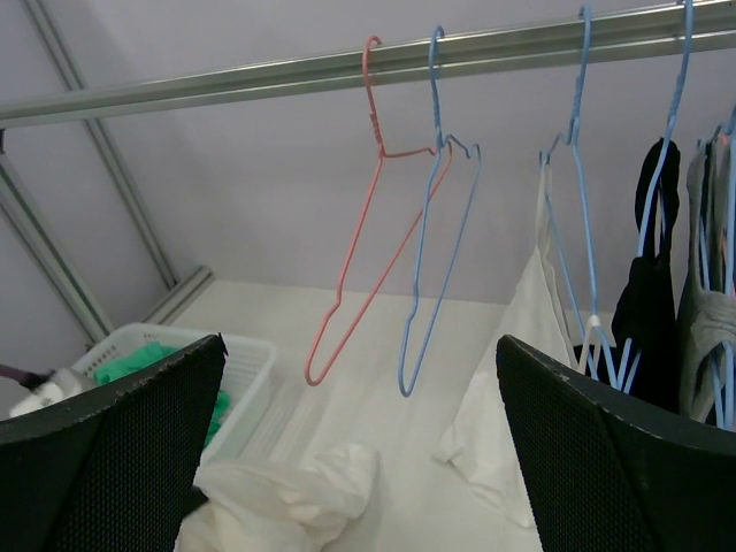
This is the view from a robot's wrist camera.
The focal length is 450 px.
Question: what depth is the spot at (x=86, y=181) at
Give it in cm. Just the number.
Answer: 93

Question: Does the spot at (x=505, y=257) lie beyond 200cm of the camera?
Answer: No

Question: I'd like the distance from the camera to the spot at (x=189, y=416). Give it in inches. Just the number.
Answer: 5

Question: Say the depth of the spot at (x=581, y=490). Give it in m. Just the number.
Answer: 0.09

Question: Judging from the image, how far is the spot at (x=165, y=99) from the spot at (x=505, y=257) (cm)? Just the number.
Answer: 59

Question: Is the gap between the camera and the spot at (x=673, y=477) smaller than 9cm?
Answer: Yes

